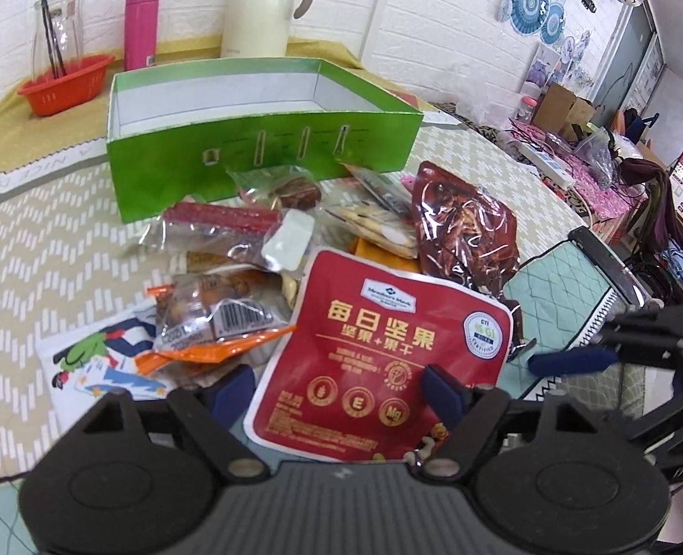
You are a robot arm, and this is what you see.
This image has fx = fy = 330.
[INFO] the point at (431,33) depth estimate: 76.0 cm.
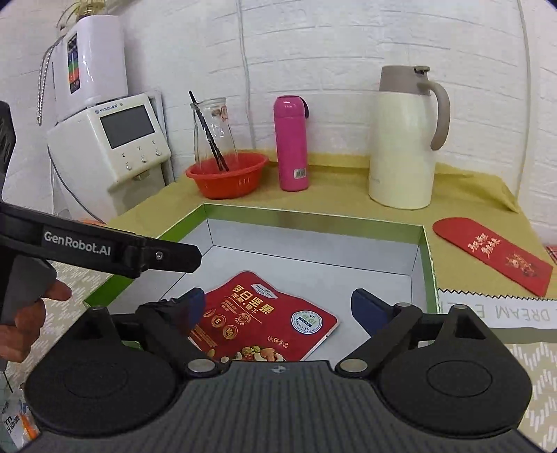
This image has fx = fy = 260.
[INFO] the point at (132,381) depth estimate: 4.2 cm.
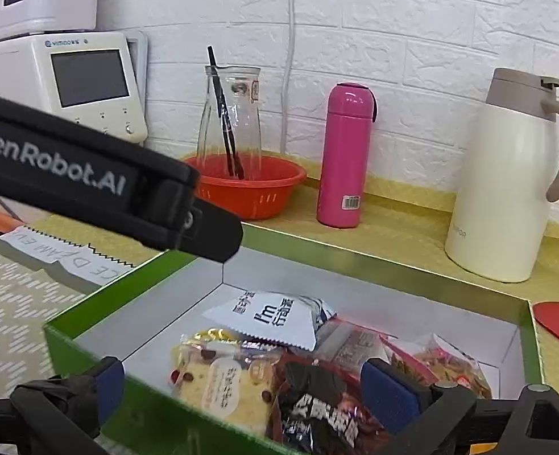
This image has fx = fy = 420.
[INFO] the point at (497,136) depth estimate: 45.5 cm.
